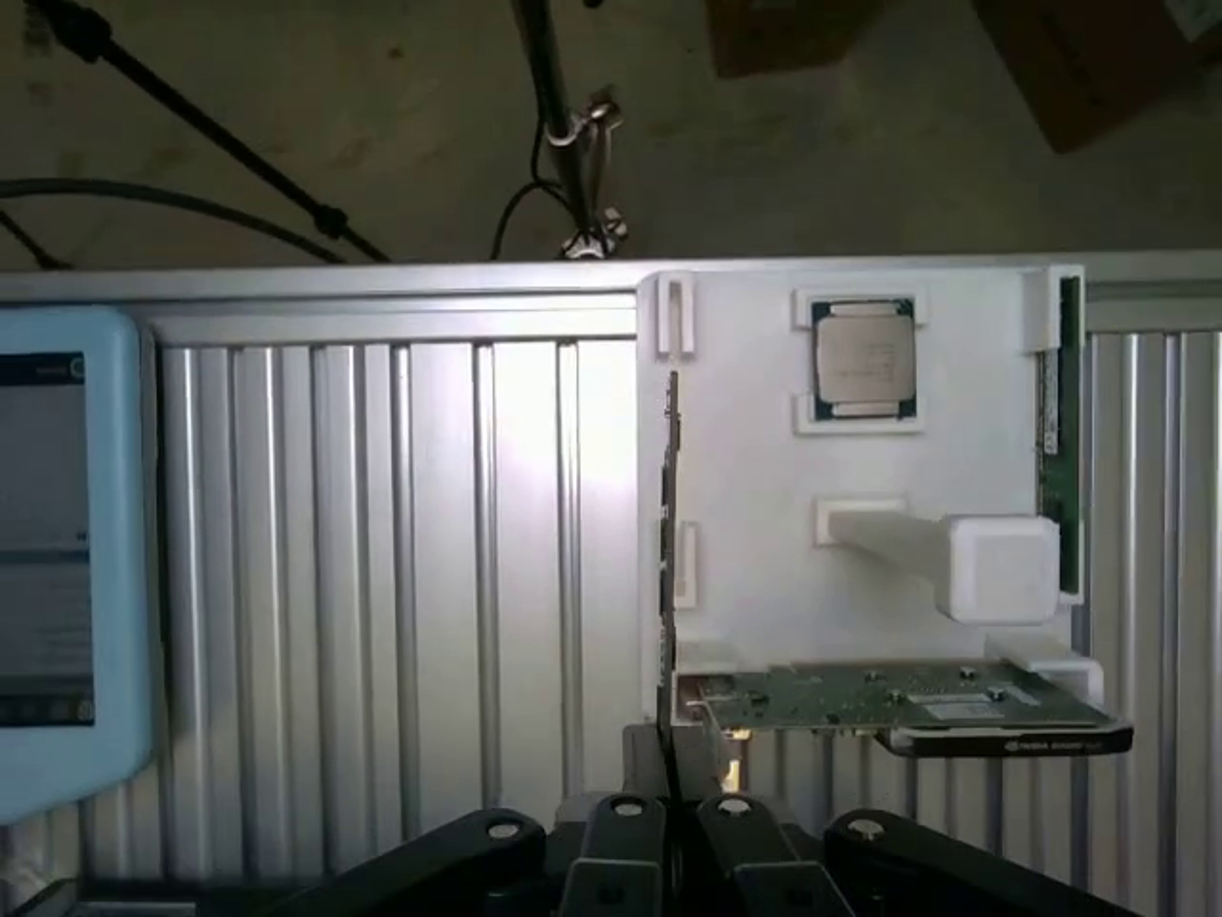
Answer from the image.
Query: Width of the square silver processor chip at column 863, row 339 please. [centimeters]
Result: About 4.4 cm, judging by the image.
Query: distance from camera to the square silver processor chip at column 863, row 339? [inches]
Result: Looks like 12.8 in.
